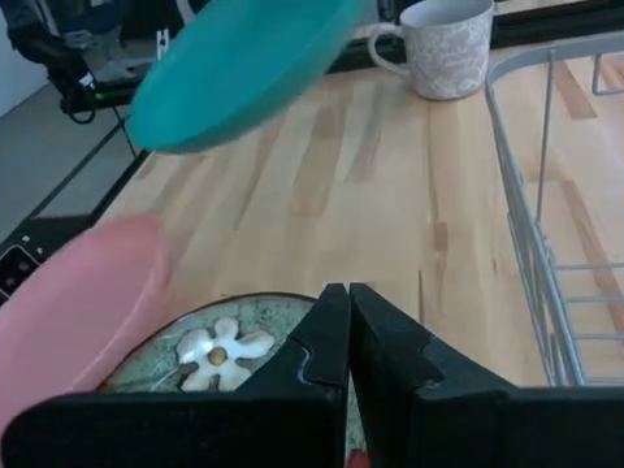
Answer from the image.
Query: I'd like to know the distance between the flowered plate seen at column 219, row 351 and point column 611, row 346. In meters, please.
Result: 0.248 meters
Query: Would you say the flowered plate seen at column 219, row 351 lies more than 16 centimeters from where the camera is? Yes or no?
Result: Yes
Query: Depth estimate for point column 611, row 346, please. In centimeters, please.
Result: 24.9 centimeters
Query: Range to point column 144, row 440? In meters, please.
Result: 0.036 meters
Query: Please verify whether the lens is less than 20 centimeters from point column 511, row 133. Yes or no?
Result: No
